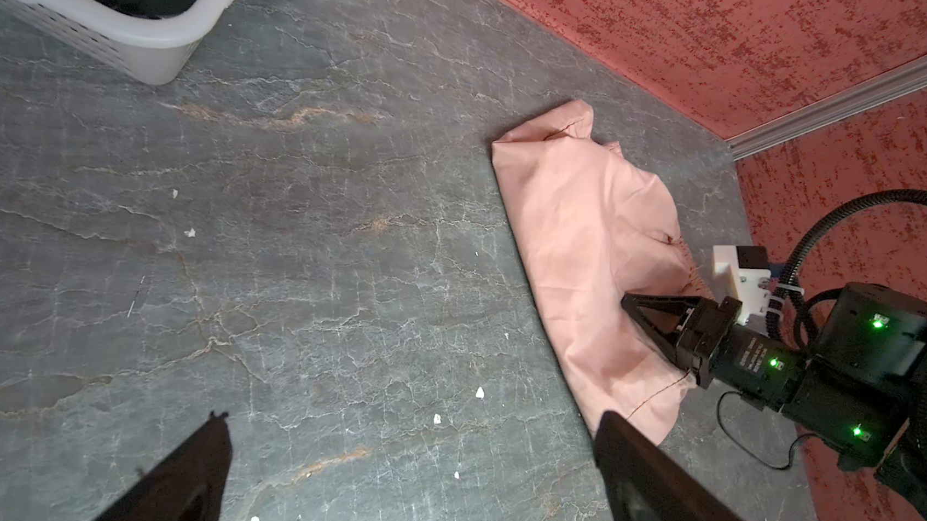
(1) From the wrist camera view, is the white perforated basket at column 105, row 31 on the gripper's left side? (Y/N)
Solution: Y
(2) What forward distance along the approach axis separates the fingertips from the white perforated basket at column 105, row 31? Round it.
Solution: 14 centimetres
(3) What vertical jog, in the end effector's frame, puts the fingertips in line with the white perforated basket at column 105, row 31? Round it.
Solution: 9 centimetres up
